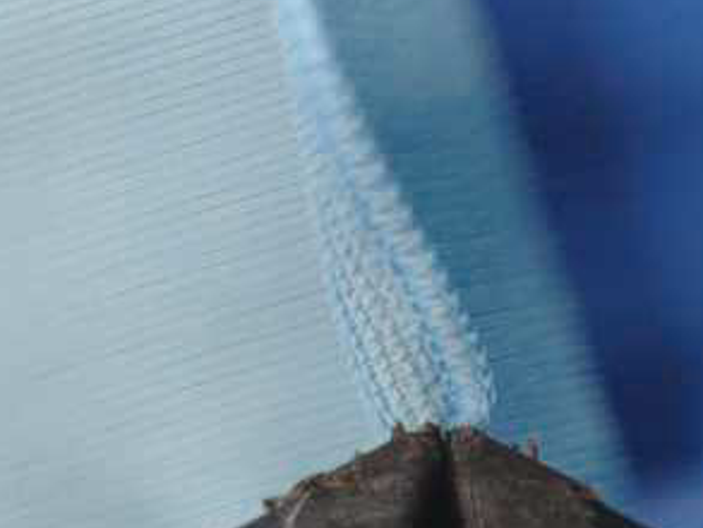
The camera sees the surface at [298, 435] at a depth of 7.8 inches.
The surface at [274, 195] and the surface at [298, 435] sit about 1.2 inches from each other.
From the viewpoint of this photo, the surface at [689, 452] is 7.9 inches away.
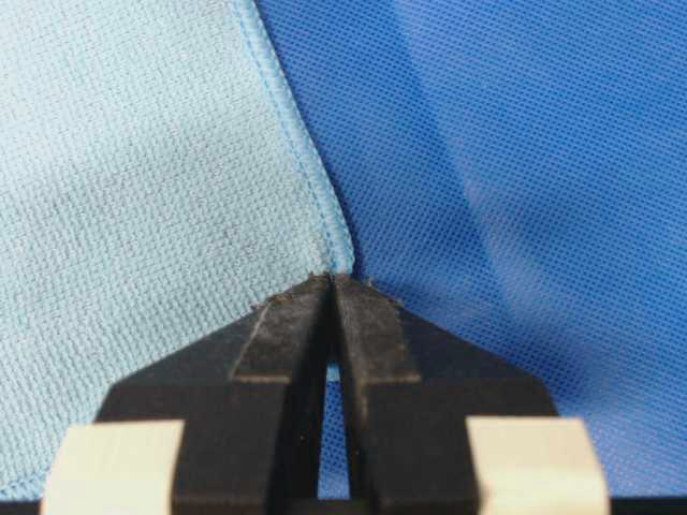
The camera sees the surface at [594, 216] at a depth of 6.0 inches.
The surface at [553, 59] and the surface at [588, 349] sit about 2.5 inches from each other.
From the viewpoint of this photo, the surface at [669, 191] is 6.0 inches away.
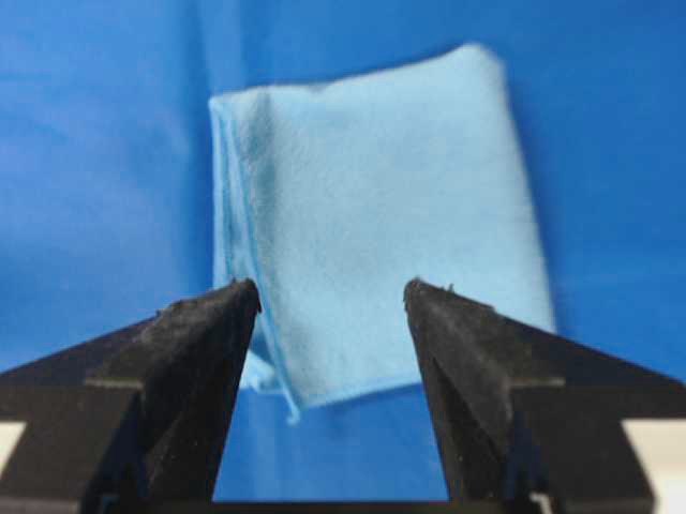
The camera sees the surface at [681, 342] at a depth of 12.6 inches.
The surface at [681, 342] and the surface at [106, 67] sit about 12.3 inches from each other.
From the viewpoint of this photo, the surface at [319, 150] is 13.1 inches away.
